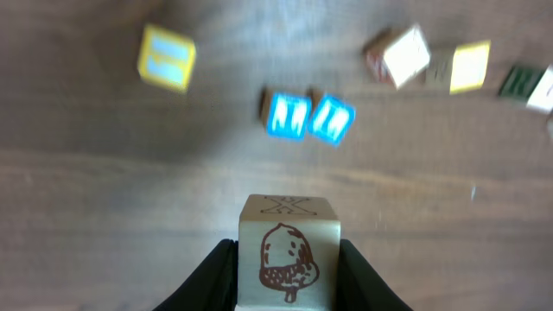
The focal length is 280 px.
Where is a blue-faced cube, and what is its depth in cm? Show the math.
Position in the image: (287, 107)
Endpoints: (282, 137), (289, 93)
Apparent span = √((289 − 282)² + (137 − 93)²) = 45 px
Physical span ≈ 3.3 cm
Distance from the camera = focal length × physical span / apparent span = 280 × 3.3 / 45 = 20.5 cm
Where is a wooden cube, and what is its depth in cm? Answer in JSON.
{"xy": [398, 52], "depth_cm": 20.1}
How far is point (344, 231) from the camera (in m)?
0.301
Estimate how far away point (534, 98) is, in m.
0.244
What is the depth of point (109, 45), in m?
0.194
